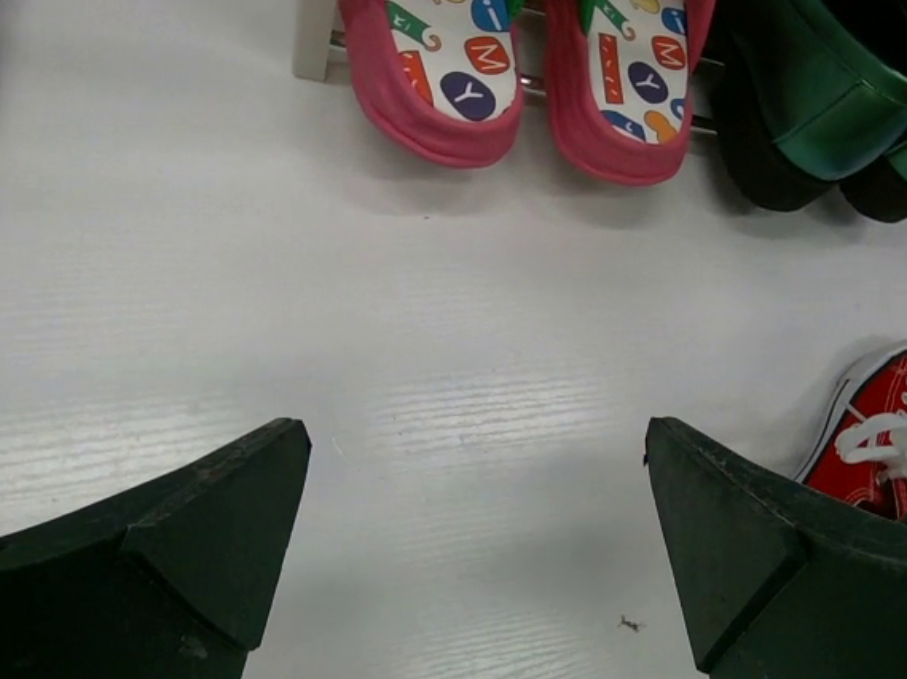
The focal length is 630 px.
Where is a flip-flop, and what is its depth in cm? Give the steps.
Location: (628, 34)
Edge pixels: (545, 78), (689, 78)
Span in pixels = 689 − 545 = 144 px
Physical span ≈ 8.1 cm
Depth = focal length × physical span / span in pixels = 630 × 8.1 / 144 = 35.4 cm
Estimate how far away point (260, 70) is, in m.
0.328
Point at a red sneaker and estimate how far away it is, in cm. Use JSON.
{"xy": [901, 402], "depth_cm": 37.5}
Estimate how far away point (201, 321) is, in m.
0.287
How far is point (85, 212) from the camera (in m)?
0.280
